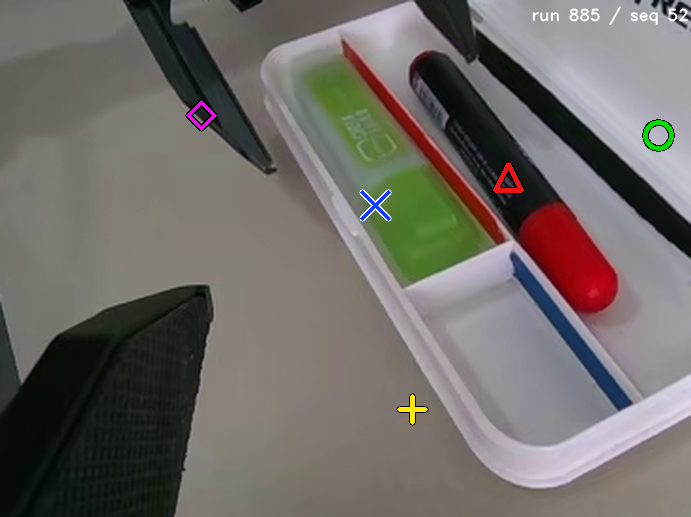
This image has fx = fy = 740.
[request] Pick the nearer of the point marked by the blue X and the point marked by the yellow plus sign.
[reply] The point marked by the yellow plus sign.
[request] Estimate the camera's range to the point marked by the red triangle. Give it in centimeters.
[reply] Approx. 23.3 centimetres.
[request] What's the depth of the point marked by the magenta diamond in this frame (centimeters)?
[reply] Approx. 23.7 centimetres.
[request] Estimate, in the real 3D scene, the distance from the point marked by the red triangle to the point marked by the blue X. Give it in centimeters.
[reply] Approx. 4.5 centimetres.
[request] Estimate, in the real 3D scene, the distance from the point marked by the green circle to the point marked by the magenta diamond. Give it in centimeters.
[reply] Approx. 14.5 centimetres.
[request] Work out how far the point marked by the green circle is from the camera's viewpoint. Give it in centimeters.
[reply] Approx. 22.4 centimetres.
